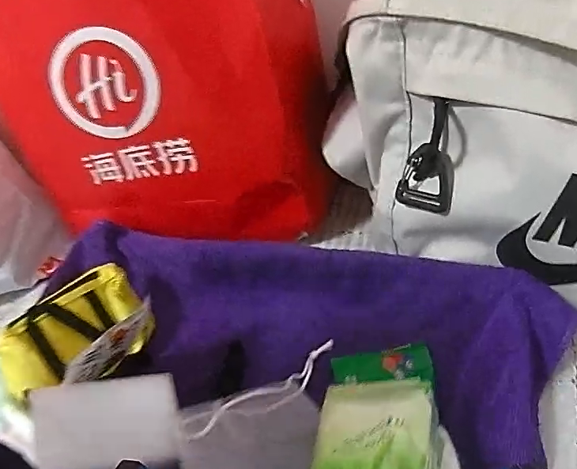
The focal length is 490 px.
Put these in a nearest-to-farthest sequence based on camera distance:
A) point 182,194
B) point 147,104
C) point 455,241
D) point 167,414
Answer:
point 167,414
point 455,241
point 147,104
point 182,194

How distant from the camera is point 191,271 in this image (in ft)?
1.114

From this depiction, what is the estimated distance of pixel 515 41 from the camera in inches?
8.73

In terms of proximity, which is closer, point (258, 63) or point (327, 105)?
point (258, 63)

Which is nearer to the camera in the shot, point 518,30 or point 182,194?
point 518,30

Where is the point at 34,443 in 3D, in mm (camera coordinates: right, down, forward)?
(-134, 99, 209)

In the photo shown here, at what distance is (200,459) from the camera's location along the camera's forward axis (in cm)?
20.9

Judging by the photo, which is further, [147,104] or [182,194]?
[182,194]

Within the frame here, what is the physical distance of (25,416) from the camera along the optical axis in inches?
9.56

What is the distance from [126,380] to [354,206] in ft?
0.744

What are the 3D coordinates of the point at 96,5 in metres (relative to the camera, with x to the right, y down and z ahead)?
(-0.118, -0.147, 0.263)

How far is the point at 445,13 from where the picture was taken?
0.757 ft

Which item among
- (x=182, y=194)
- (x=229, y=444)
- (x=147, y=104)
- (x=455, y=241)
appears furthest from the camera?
(x=182, y=194)

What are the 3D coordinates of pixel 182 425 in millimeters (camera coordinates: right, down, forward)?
(-55, 94, 229)

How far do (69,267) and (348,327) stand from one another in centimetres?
22.5

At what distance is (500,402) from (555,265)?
8.6 cm

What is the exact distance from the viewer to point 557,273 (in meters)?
0.243

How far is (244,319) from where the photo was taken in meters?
0.317

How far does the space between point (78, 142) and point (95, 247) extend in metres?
0.082

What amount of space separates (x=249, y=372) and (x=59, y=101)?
0.762ft

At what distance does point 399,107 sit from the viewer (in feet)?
0.895

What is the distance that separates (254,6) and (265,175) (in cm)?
11.5

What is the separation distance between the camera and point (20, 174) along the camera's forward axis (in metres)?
0.400
